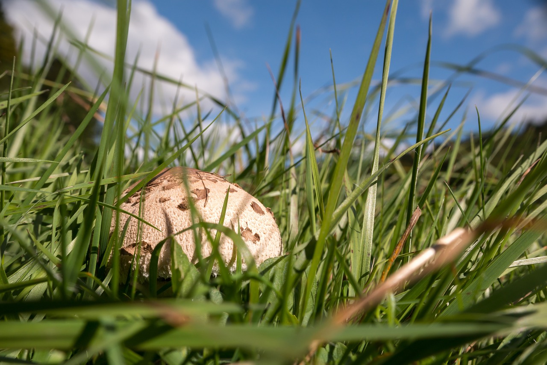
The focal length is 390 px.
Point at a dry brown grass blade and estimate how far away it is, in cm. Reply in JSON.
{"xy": [401, 279], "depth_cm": 10.7}
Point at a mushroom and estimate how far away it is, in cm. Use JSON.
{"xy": [179, 218], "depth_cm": 20.4}
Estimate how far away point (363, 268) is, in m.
0.173
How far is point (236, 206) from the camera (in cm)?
21.4
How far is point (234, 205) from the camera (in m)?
0.214
